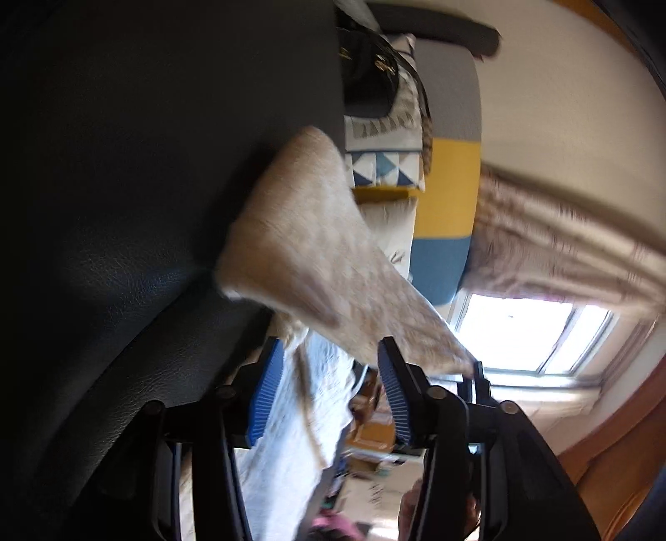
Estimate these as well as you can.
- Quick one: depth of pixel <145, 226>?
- 3.4 in.
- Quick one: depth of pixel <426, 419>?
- 2.8 in.
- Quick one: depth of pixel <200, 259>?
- 4.9 in.
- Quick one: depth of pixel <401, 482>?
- 87.6 in.
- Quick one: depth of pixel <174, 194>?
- 3.9 in.
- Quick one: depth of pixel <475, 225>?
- 39.4 in.
